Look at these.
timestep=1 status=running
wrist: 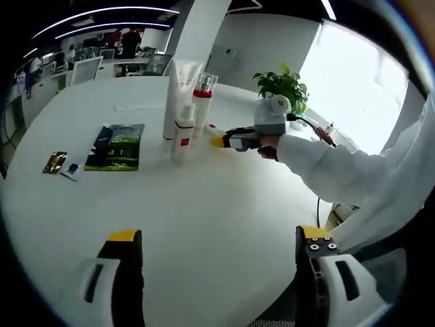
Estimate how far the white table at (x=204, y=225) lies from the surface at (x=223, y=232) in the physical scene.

approx. 3.0 centimeters

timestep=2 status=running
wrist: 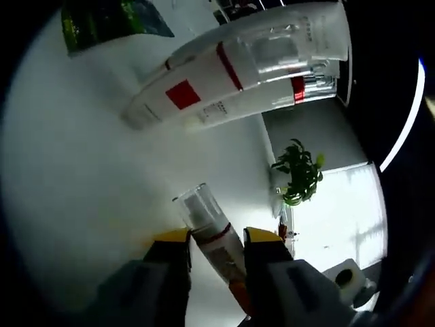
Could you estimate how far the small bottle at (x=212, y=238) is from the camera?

approx. 9.3 centimeters

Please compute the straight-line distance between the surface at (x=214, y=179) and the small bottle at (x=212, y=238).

approx. 10.6 centimeters

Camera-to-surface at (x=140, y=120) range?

approx. 9.1 centimeters

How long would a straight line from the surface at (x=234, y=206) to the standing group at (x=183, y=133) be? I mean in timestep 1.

approx. 15.0 centimeters

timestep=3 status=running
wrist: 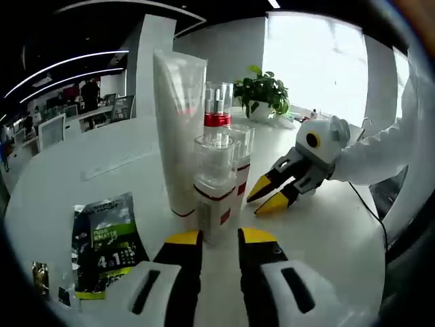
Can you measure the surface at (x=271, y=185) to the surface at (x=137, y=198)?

approx. 21.6 centimeters

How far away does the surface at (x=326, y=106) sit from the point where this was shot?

approx. 158.2 centimeters

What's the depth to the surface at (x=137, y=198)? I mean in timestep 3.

approx. 20.0 centimeters

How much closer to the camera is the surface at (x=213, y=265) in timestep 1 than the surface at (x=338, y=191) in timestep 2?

153.7 centimeters

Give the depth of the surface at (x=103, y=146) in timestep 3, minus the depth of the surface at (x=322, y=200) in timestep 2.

-141.1 centimeters

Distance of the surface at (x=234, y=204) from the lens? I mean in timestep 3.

approx. 16.9 centimeters

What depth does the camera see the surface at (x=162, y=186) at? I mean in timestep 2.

approx. 11.2 centimeters

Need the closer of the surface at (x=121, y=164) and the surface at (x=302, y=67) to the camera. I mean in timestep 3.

the surface at (x=121, y=164)

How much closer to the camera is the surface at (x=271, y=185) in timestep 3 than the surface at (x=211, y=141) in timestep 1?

14.8 centimeters

